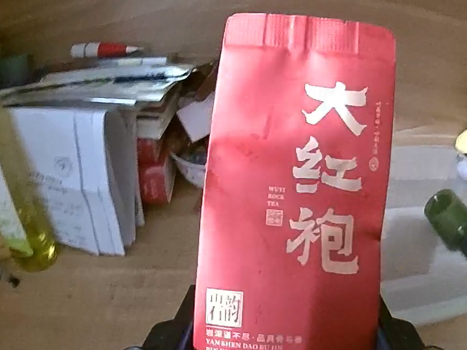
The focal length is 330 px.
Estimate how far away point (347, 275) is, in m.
0.09
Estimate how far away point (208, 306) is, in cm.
8.7
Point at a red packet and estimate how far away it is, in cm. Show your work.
Location: (303, 115)
Edges: (202, 205), (382, 218)
Apparent size = sqrt((382 - 202)^2 + (218 - 205)^2) = 180 px
Actual size ≈ 5.2 cm
Depth = focal length * actual size / apparent size = 330 * 5.2 / 180 = 9.5 cm
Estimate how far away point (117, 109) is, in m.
0.20
